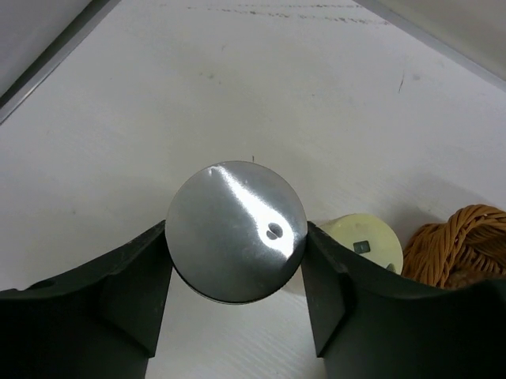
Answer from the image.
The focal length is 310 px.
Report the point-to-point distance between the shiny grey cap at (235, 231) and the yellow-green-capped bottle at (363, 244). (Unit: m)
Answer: 0.085
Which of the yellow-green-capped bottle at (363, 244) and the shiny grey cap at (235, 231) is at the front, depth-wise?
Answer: shiny grey cap
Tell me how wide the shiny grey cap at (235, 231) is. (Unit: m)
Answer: 0.056
